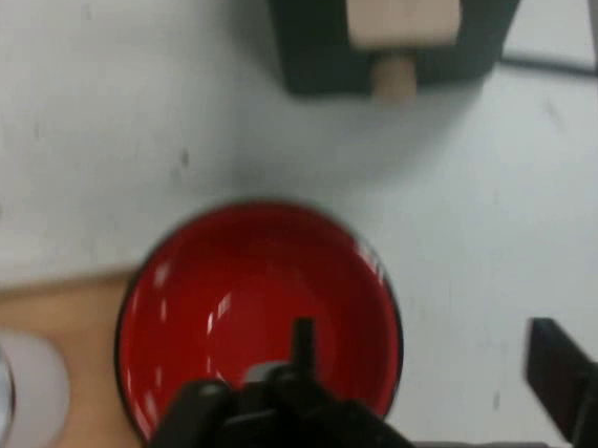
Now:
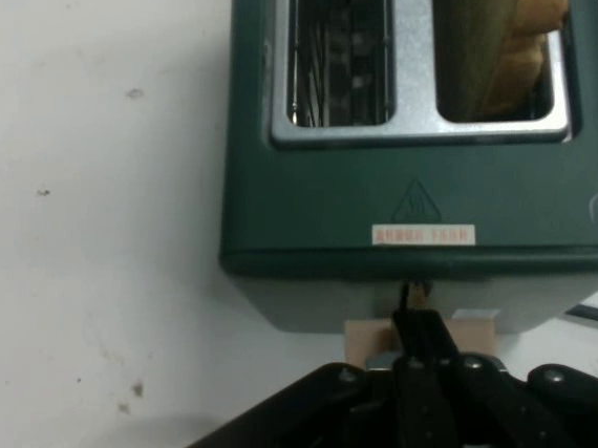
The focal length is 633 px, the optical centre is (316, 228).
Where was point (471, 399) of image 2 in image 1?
out of view
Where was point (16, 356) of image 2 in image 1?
[79, 144]
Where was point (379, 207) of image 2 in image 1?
out of view
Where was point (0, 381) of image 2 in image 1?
[69, 164]
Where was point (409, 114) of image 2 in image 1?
out of view
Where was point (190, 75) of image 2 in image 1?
out of view
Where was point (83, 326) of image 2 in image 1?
[131, 118]
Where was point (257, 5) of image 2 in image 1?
out of view
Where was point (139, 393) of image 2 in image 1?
[185, 164]
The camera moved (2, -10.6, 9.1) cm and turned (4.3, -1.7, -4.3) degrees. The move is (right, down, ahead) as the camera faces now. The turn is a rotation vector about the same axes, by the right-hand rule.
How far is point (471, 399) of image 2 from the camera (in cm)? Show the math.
Match in image 1: out of view, so can't triangulate
Depth by eye ~ 12.3 cm
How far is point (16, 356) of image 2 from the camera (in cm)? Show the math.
Match in image 1: (79, 144)
Lens distortion: small
Corrected for the turn = (79, 144) rotated by (-4.3, 1.7, 4.3) degrees = (107, 176)
Shift in y = 176 - 356 = -180 px
Pixels from centre = 176 - 228 = -52 px
Depth = (focal length * move down - pixels from centre * move ahead) / shift = (633 * (-10.6) - (-52) * 9.1) / (-180) = (-6709.8 - (-473.2)) / (-180) = -6236.6 / (-180) = 34.6 cm
